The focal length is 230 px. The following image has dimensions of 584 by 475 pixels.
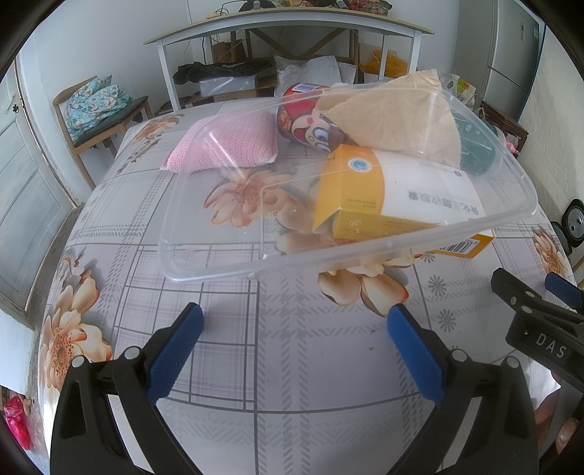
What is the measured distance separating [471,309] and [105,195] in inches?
13.87

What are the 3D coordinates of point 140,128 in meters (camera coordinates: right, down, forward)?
(-0.286, -0.223, 0.312)

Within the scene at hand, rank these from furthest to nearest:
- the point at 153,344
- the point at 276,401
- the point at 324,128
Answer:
1. the point at 324,128
2. the point at 276,401
3. the point at 153,344

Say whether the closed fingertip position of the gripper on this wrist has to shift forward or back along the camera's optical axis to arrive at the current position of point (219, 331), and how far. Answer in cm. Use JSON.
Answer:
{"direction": "back", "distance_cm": 1.9}

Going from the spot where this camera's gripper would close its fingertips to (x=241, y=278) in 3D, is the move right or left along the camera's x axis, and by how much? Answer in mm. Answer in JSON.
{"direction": "left", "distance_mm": 30}

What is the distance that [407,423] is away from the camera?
0.078 metres

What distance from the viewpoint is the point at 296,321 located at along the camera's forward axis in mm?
115

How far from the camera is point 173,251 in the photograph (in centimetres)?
14.3

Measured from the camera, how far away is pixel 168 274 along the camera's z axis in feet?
0.426

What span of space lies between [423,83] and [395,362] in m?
0.169

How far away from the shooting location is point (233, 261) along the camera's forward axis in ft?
0.453

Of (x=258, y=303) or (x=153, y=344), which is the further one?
(x=258, y=303)

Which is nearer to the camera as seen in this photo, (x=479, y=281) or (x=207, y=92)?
(x=479, y=281)

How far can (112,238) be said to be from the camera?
0.149m

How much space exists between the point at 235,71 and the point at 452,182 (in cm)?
110.8

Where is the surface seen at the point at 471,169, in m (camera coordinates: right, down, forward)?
(0.218, -0.094, 0.196)

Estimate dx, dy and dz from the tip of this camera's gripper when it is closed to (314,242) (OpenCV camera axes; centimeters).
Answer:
(1.5, -3.7, 1.3)

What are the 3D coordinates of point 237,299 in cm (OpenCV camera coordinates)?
(-3.1, 3.0, 12.3)

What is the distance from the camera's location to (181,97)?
1.303 meters

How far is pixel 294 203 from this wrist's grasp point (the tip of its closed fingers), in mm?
75

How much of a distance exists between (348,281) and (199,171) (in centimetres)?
16.7

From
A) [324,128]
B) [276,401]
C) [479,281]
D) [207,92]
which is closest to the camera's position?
[276,401]

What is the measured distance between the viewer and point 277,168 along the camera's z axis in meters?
0.188

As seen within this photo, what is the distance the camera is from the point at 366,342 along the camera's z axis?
0.349 feet

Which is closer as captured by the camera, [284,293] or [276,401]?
[276,401]

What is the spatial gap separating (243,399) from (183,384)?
3.4 cm

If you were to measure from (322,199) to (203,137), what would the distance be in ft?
0.437
